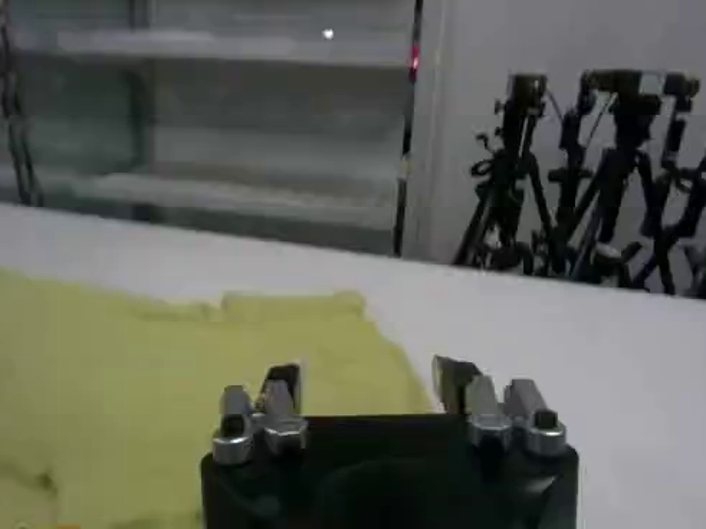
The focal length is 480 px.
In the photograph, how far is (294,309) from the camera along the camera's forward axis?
1.641 ft

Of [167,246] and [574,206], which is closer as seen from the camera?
[167,246]

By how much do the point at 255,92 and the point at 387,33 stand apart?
17.33 inches

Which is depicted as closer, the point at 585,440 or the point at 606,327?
the point at 585,440

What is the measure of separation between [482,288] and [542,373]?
0.18 m

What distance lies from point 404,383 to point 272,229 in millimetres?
1258

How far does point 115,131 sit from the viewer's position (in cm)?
153.8

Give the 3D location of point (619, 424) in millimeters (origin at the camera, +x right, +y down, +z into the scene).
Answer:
(205, 123, 358)

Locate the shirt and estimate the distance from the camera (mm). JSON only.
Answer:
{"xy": [112, 374], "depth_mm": 390}

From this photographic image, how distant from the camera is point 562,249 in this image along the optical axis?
3.885ft

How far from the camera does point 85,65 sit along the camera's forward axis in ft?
4.76

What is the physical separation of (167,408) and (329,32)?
4.360 feet

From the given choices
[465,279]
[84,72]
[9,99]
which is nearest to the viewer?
[465,279]

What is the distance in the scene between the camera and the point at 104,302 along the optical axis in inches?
19.35

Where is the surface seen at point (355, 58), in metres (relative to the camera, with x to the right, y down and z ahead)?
(0.007, -0.454, 1.057)

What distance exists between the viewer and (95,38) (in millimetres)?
1182

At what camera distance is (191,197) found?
124.5cm

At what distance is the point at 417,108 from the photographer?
4.623 feet
